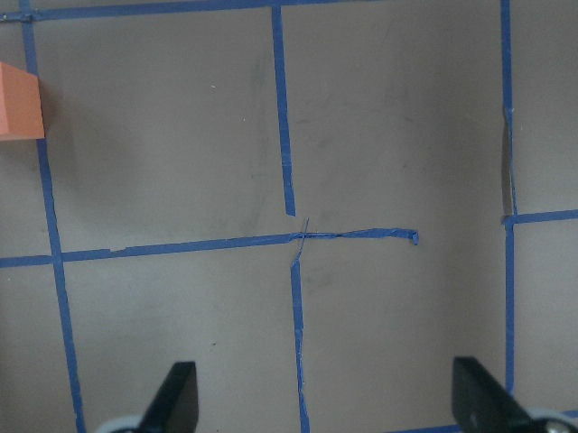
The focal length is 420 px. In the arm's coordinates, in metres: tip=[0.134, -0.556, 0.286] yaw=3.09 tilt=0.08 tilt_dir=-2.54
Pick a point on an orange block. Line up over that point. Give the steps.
Orange block: pixel (21, 115)
Spot straight below the gripper: (286, 257)
Error right in the image ≈ -0.242 m
Error up in the image ≈ 0.145 m
Image right, in the arm's axes = (cos(yaw), sin(yaw)) = (cos(3.09), sin(3.09)) = (-0.999, 0.052)
Image up, in the arm's axes = (-sin(yaw), cos(yaw)) = (-0.052, -0.999)
Move = error right * image right + error up * image up = -0.242 * (-0.999, 0.052) + 0.145 * (-0.052, -0.999) = (0.234, -0.157) m
Target = tip + move = (0.134, -0.556) + (0.234, -0.157) = (0.368, -0.713) m
Distance to move = sqrt(0.234^2 + (-0.157)^2) = 0.282 m
Already lined up (within 0.02 m)? 0.282 >= 0.02, so no
